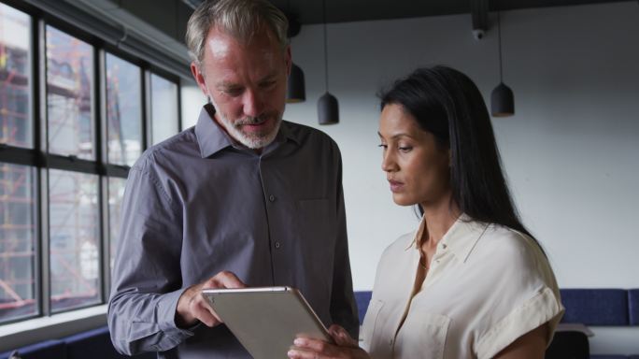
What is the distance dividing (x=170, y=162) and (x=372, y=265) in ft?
20.2

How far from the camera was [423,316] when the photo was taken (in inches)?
63.1

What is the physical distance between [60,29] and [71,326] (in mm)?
2515

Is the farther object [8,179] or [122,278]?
[8,179]

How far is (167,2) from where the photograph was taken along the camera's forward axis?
675 centimetres

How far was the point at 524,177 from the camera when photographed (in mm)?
7465

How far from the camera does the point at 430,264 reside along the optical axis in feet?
5.74

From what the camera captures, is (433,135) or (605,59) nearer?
(433,135)

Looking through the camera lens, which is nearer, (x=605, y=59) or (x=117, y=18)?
(x=117, y=18)

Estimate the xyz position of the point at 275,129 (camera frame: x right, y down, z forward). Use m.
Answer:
(-0.11, -0.12, 1.71)

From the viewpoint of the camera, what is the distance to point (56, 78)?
19.5ft

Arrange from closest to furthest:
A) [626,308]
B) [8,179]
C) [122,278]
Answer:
1. [122,278]
2. [8,179]
3. [626,308]

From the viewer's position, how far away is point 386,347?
5.54 feet

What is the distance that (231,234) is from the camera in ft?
5.62

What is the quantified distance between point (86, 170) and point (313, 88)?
2.81 m

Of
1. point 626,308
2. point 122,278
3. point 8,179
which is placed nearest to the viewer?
point 122,278

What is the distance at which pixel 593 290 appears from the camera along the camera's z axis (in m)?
7.12

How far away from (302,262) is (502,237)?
0.52m

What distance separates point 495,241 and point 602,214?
248 inches

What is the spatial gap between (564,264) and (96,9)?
526 cm

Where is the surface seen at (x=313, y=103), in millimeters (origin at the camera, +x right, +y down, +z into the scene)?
(-69, -870, 7871)

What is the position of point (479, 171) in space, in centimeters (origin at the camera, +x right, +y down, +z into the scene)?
(37, -2, 159)

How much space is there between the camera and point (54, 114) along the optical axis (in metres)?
5.89
